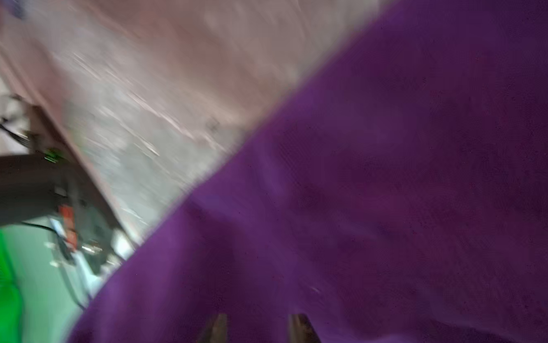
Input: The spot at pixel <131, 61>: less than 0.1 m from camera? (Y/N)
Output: N
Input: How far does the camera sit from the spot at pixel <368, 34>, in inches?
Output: 4.2 in
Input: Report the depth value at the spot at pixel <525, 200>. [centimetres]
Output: 8.7 cm
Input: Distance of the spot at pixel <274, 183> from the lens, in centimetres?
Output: 13.3 cm
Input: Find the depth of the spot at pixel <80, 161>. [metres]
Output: 0.261 m
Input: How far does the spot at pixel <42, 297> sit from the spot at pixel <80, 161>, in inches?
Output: 10.7 in
